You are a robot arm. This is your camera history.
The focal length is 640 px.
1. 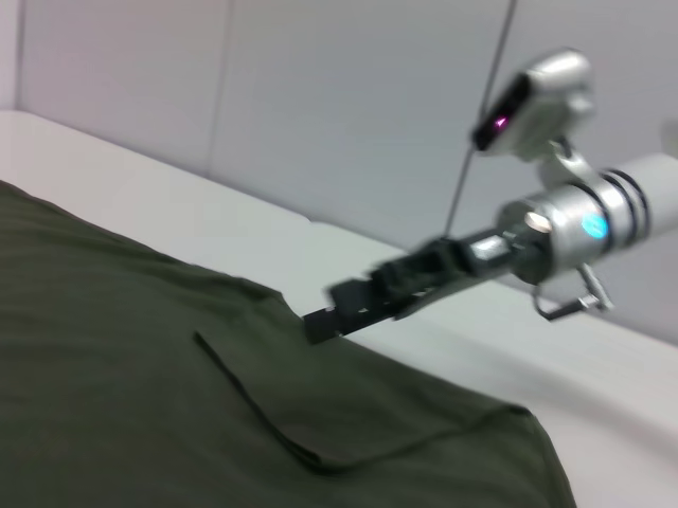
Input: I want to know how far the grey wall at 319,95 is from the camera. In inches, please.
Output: approx. 33 inches
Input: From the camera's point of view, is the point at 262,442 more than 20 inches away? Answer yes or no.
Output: no
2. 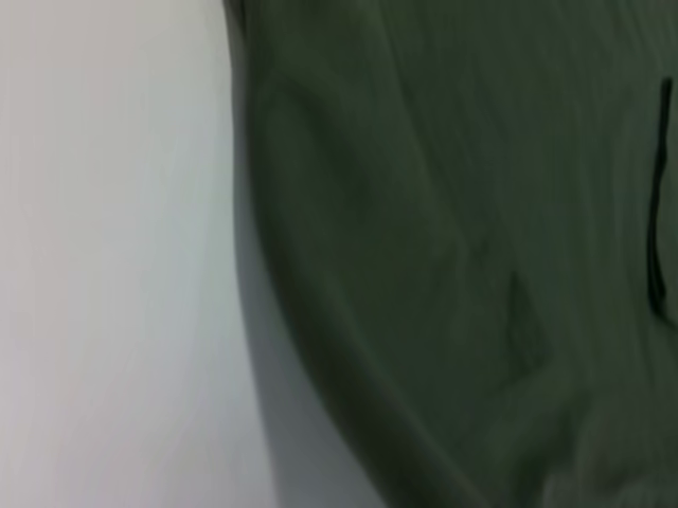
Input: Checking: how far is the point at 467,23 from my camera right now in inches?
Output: approx. 13 inches
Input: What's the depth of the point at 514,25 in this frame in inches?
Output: approx. 14 inches
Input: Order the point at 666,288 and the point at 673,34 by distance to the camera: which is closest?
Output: the point at 666,288
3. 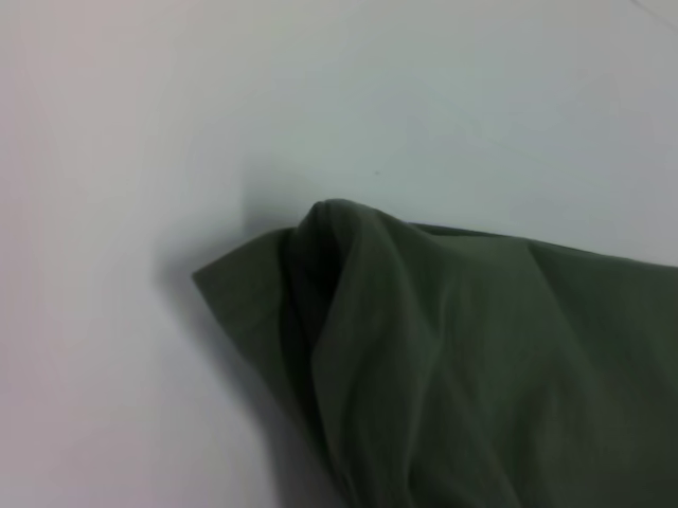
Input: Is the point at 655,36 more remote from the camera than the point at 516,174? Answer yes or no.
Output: yes
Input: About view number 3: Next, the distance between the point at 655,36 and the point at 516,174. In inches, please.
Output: approx. 8 inches
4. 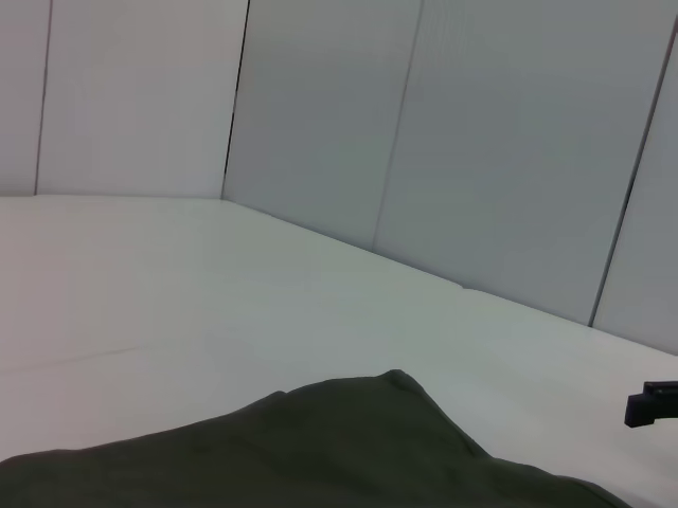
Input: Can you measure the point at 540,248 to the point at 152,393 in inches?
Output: approx. 24 inches
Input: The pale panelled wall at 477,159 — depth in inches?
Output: approx. 36 inches
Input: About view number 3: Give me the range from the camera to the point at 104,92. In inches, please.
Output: approx. 7 inches
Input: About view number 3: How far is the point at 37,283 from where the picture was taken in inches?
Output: approx. 6 inches
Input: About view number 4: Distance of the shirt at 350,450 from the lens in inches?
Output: approx. 17 inches
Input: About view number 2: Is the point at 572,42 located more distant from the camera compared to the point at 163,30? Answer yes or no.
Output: yes
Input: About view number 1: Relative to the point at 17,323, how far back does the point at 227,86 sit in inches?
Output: approx. 17 inches
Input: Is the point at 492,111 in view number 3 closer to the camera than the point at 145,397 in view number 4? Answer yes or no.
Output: yes
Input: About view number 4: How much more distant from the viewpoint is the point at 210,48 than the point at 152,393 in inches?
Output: approx. 28 inches
